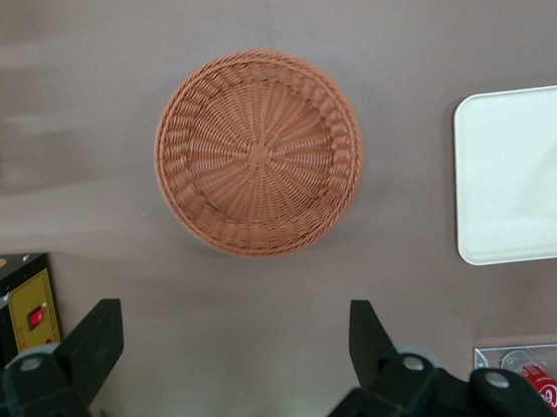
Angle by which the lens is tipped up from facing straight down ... 14°
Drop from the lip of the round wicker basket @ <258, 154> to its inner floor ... 50 mm
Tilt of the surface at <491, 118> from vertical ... 89°
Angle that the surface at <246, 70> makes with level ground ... 61°
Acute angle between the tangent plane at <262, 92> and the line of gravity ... 85°
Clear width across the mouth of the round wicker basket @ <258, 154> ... 275 mm
